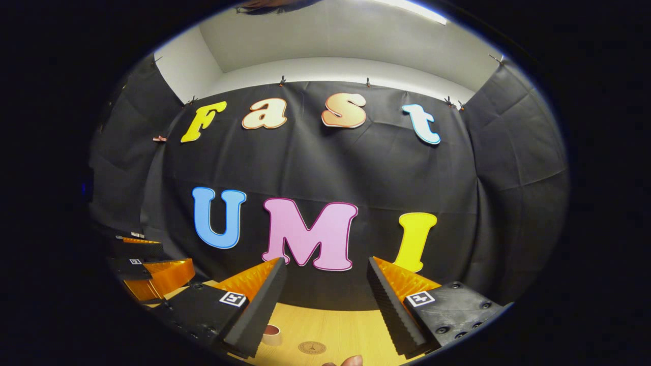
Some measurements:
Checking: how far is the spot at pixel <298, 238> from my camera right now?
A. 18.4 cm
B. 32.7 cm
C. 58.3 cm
C
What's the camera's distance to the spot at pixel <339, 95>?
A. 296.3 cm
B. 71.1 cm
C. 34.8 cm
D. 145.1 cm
B
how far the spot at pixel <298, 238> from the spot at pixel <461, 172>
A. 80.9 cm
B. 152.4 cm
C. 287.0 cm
A
